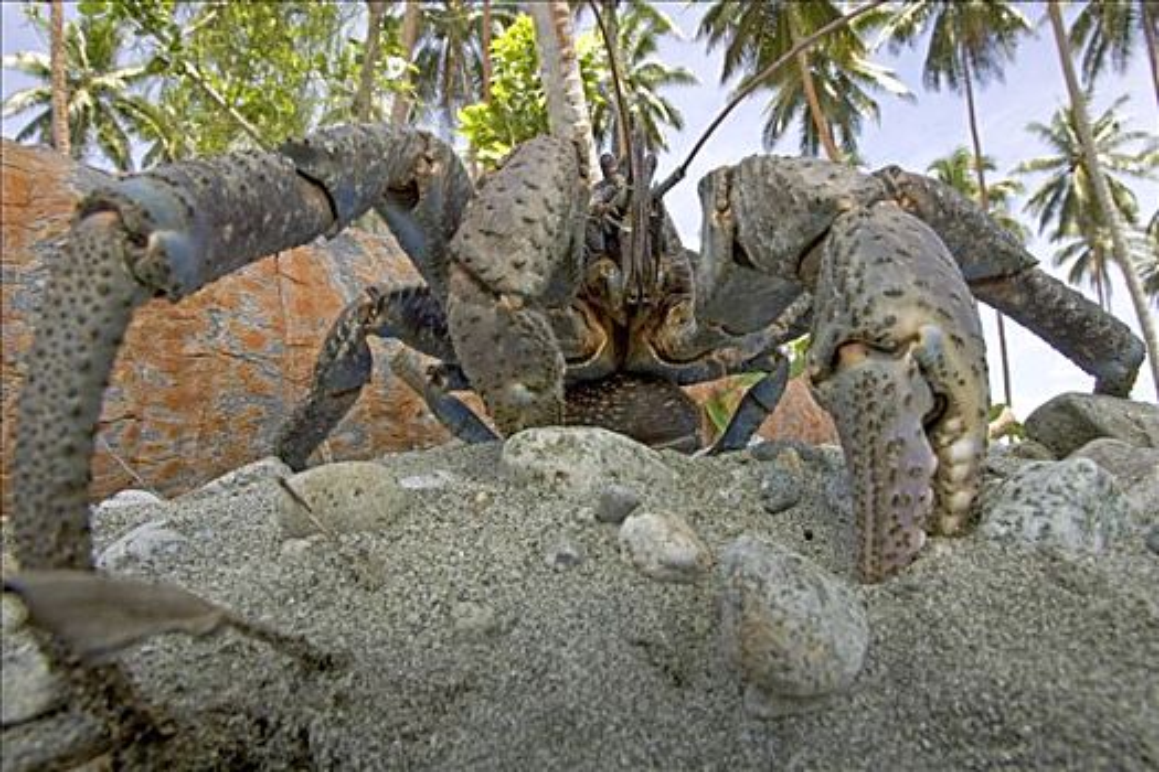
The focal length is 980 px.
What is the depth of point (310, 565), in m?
0.430
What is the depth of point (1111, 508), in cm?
43.0
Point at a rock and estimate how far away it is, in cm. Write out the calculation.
Position in the image: (789, 627)
Opposite edges: (738, 539), (824, 695)
Apparent size = √((824 − 738)² + (695 − 539)²) = 178 px
True size ≈ 6.3 cm
Depth = focal length × true size / apparent size = 980 × 6.3 / 178 = 34.7 cm
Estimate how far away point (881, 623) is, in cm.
37.6
